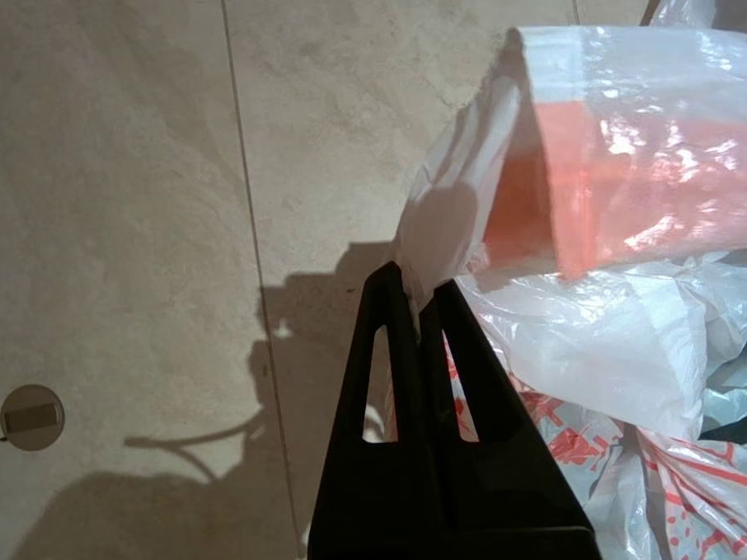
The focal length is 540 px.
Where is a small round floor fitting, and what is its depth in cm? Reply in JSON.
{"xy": [32, 416], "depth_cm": 47.3}
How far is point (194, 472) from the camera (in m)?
0.468
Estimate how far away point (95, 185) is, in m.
0.477
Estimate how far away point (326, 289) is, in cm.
46.7
